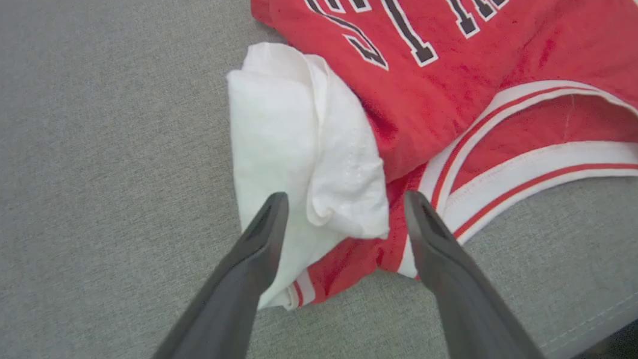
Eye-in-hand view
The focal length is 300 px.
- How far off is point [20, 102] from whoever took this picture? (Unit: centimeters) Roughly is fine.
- About 21 cm.
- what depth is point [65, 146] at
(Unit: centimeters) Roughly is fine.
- It's about 19 cm away.
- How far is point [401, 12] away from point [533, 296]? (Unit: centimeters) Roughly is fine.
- Just about 17 cm.
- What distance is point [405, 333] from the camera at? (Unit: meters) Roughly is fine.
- About 0.14 m from the camera.
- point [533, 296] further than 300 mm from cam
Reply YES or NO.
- NO
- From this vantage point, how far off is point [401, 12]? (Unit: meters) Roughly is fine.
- Close to 0.16 m.
